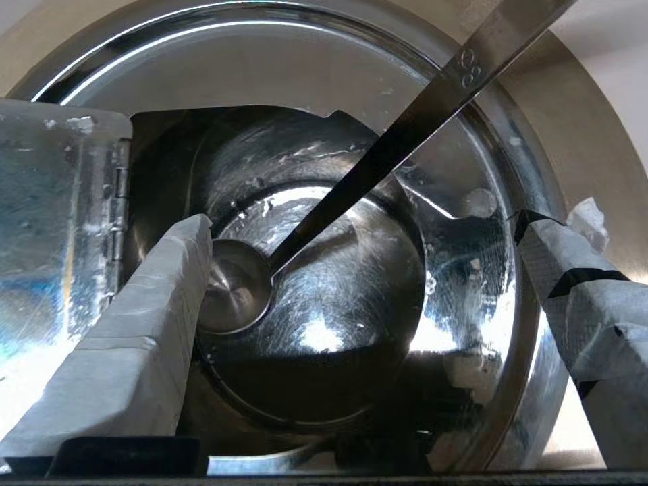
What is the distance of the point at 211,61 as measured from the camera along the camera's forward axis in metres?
0.18

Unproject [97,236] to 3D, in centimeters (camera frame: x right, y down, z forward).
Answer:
(-7.5, -0.2, 14.4)

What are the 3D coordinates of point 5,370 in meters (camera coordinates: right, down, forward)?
(-0.097, 0.039, 0.132)

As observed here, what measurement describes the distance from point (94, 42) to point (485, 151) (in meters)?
0.15

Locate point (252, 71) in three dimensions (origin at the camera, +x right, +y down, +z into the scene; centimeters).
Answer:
(-2.9, -7.0, 17.8)

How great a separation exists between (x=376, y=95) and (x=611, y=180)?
0.303 ft

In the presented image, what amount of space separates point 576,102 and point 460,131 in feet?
0.14

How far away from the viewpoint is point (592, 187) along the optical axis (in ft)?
0.49

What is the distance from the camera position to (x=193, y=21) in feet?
0.56

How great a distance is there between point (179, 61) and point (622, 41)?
6.80 inches

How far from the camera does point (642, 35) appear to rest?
16.4cm

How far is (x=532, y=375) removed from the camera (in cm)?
14.2

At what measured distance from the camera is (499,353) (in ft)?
0.50

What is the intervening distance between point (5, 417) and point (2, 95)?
0.388ft

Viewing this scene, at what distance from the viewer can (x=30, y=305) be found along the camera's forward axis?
0.445 ft

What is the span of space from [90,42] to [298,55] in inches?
3.18

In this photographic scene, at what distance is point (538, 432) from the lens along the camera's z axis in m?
0.14

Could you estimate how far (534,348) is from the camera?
14.3cm
